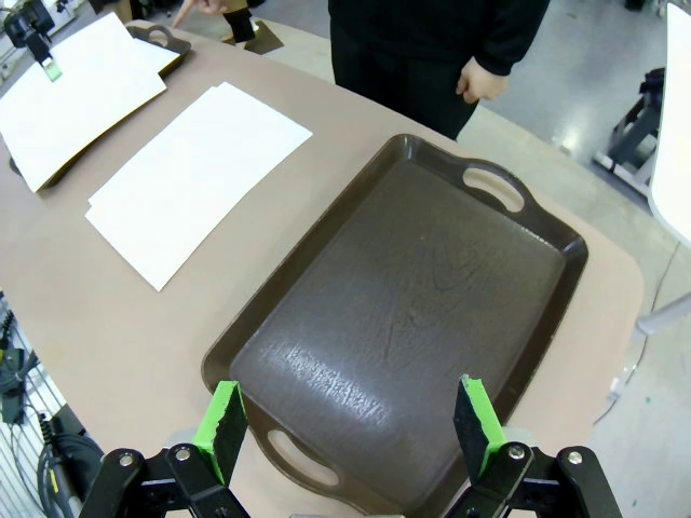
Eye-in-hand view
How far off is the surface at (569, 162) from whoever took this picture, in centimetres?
124 centimetres
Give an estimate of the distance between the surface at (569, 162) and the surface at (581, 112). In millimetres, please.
338 millimetres
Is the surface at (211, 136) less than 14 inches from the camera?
nope
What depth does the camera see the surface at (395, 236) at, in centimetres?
40 centimetres
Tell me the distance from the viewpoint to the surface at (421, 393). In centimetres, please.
34 centimetres
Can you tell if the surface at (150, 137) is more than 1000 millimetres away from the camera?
nope
